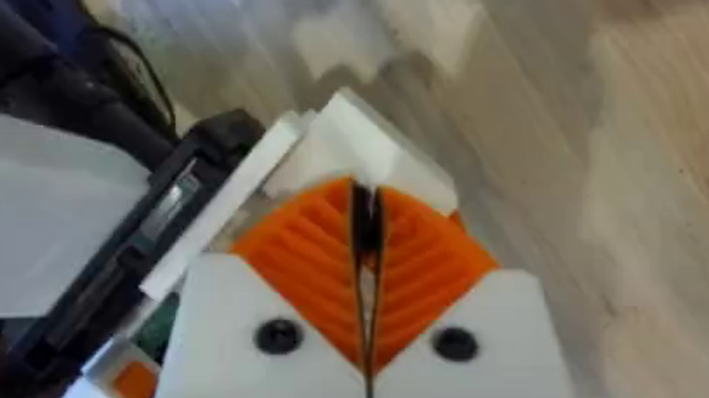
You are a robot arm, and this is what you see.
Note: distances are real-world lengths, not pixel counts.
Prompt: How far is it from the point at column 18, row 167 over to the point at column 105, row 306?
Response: 6.3 cm

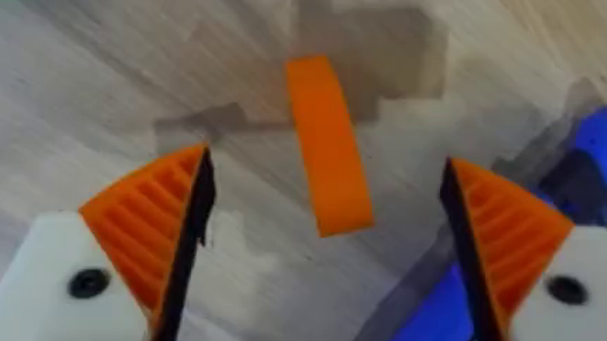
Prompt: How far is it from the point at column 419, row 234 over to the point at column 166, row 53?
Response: 16.1 cm

